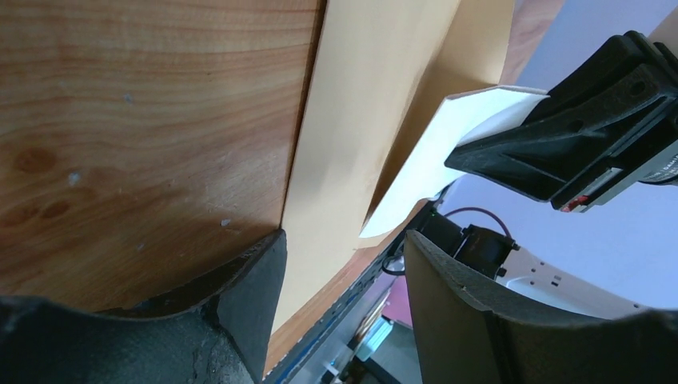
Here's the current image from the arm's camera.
Query: What's the length of the vector from the surface at (357, 337) to the surface at (536, 274)? Answer in cm.
Result: 55.1 cm
Query: Depth reading at the surface at (217, 330)? Answer in cm.
Result: 7.2 cm
Query: Let me know the depth of the surface at (536, 274). Answer in cm.
Result: 47.0 cm
Query: Range to the surface at (297, 194)? Answer in cm.
Result: 14.2 cm
Query: Distance of the surface at (201, 119) from the lens? Answer in cm.
Result: 7.9 cm
Query: Looking at this photo, what's the depth of the surface at (428, 256)? Answer in cm.
Result: 11.0 cm
Query: Using depth, how far is the surface at (201, 119) from the surface at (217, 330)? Answer in cm.
Result: 4.7 cm
Query: How far off is the surface at (357, 337) from whoever took this picture? Answer in cm.
Result: 89.7 cm
